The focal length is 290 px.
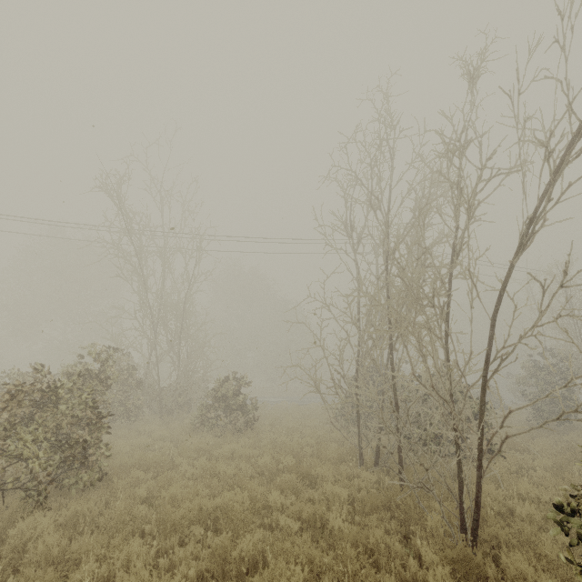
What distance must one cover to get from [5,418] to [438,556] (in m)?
8.75

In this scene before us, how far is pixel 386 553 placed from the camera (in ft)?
16.1

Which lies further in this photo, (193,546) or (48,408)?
(48,408)

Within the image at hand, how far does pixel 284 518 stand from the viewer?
5.43 meters

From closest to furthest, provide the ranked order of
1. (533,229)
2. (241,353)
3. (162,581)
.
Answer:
(162,581) < (533,229) < (241,353)

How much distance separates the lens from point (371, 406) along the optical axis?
14414 millimetres

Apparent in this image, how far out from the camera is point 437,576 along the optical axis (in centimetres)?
385

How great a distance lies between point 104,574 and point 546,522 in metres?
7.71

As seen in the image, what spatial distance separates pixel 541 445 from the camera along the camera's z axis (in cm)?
1117

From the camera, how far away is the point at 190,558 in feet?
15.2

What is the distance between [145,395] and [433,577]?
16149 mm

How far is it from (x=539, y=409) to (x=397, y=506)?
14594 mm

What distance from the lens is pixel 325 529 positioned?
5.56m

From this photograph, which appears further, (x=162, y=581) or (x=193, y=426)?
(x=193, y=426)

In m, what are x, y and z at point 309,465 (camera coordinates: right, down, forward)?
(0.54, 5.04, 8.41)

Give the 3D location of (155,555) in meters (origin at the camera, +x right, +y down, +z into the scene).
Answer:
(-2.26, 4.43, 4.88)

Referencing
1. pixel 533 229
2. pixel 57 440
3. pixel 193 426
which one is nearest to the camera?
pixel 533 229

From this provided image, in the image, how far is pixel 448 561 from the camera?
4.33m

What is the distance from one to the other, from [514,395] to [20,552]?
34306 mm

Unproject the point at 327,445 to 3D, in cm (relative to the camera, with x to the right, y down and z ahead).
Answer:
(143, 597, 1127)

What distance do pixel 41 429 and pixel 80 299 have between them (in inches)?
1272

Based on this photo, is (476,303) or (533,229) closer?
(533,229)
